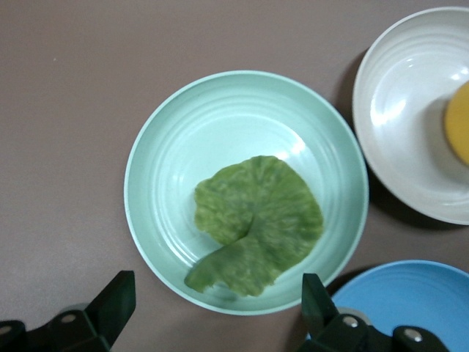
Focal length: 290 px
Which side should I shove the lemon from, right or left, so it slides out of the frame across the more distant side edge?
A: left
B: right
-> B
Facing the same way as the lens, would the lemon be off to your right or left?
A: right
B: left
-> A
